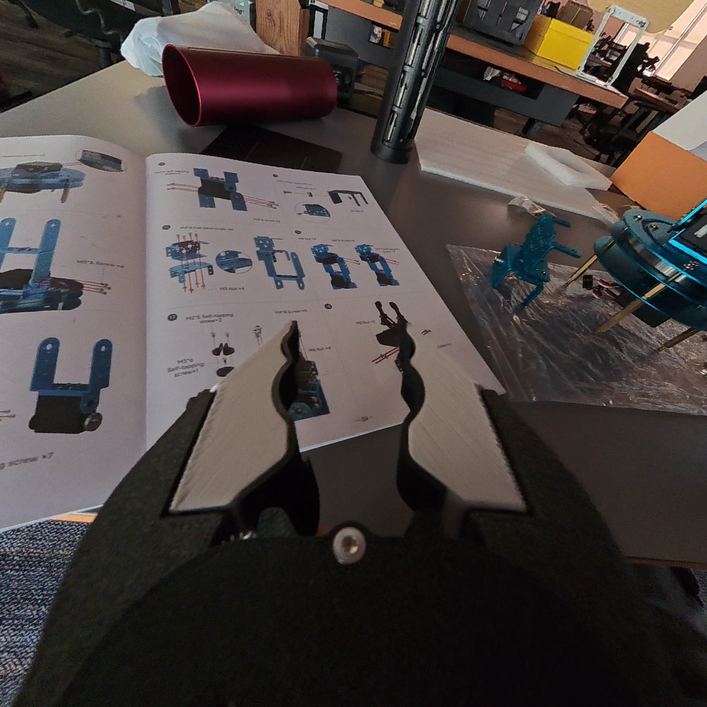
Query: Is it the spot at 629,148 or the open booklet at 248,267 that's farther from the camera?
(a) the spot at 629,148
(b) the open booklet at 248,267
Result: a
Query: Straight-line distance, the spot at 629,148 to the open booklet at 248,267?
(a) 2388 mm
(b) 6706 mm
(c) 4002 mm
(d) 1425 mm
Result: c
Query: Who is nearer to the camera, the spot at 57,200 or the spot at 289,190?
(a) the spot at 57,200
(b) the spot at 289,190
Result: a
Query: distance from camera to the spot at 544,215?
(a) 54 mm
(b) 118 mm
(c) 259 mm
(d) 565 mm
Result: c
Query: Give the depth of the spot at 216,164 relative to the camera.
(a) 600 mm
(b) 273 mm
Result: b
